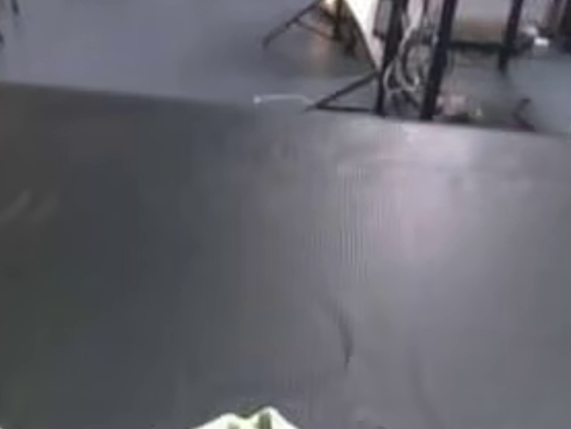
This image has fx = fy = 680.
Of the two, the spot at pixel (246, 384) and the spot at pixel (328, 298), the farther is the spot at pixel (328, 298).
Of the two, the spot at pixel (91, 130) and the spot at pixel (54, 192), the farther is the spot at pixel (91, 130).
Of the two, the spot at pixel (407, 186) and the spot at pixel (359, 345), the farther is the spot at pixel (407, 186).
